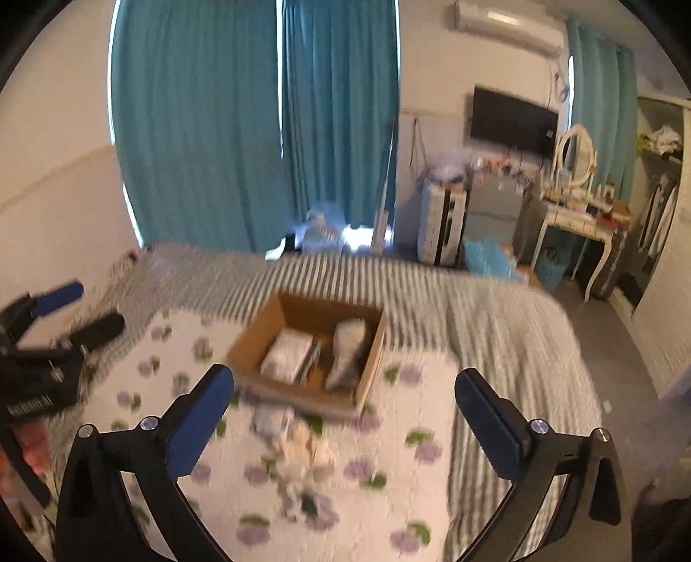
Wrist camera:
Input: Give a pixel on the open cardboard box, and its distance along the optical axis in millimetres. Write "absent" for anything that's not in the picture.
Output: (372, 368), 403mm
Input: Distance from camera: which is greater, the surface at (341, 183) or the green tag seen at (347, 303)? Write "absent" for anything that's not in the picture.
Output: absent
